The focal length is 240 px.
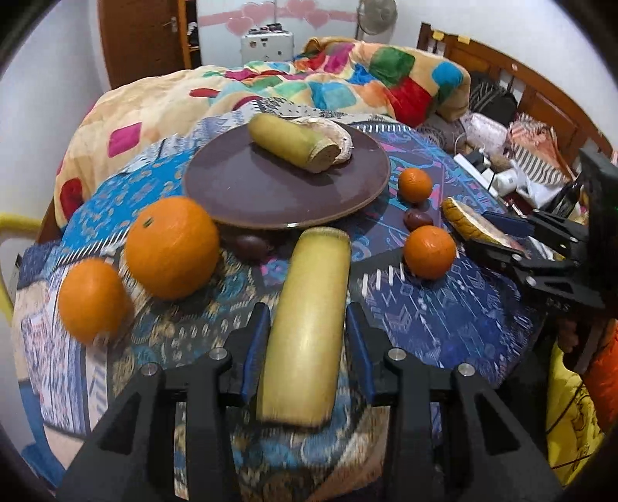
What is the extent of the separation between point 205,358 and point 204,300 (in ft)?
0.26

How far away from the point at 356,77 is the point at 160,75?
2.15m

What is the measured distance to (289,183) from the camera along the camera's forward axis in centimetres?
20.5

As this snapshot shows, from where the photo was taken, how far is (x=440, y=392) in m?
0.06

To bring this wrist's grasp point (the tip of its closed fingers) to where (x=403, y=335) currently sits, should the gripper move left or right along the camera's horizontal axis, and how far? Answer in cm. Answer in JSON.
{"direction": "right", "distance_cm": 5.6}

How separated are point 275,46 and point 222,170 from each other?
5.235ft

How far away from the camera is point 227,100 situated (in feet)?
1.24

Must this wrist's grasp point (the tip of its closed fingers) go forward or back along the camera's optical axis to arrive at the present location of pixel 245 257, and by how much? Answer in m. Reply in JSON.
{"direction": "forward", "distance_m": 0.028}

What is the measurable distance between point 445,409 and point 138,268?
160 mm

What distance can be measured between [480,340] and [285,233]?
0.16 metres

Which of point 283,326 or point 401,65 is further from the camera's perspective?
point 401,65

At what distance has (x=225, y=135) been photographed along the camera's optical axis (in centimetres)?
24.2

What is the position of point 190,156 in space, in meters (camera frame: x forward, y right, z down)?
(0.240, -0.141, -0.109)

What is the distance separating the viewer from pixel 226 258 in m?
0.16

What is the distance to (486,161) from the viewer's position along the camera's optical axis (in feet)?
1.81

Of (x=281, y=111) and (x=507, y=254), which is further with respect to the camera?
(x=281, y=111)

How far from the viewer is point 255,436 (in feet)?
0.30

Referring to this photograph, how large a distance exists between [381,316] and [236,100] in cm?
44.8

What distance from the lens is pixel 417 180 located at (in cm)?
18.8

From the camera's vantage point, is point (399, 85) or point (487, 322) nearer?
point (487, 322)

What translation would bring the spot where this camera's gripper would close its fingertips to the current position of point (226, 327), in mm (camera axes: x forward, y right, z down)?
(1, -50, 12)

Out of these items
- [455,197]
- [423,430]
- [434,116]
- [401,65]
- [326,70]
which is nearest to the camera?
[423,430]

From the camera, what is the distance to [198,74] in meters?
0.60

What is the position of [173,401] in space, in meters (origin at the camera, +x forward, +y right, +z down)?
(0.059, -0.047, 0.053)

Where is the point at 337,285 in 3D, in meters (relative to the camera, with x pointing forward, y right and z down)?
(0.119, 0.014, 0.018)

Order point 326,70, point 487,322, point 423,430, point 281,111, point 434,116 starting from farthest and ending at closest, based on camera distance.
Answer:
point 326,70 > point 434,116 > point 281,111 > point 487,322 > point 423,430

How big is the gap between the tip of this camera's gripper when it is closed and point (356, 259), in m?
0.05
